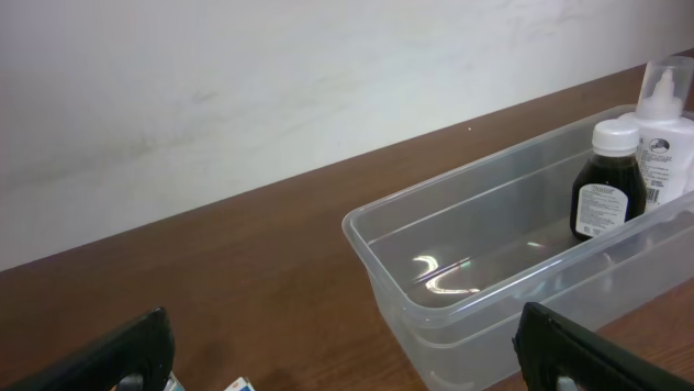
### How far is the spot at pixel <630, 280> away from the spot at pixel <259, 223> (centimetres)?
Just about 42 cm.

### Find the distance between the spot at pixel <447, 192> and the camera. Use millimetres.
Looks like 314 mm.

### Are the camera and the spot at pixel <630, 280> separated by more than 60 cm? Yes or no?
no

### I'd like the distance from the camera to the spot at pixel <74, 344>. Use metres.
0.38 m.

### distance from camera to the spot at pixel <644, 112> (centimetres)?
Its depth is about 31 cm.

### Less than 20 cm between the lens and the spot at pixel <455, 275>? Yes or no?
no

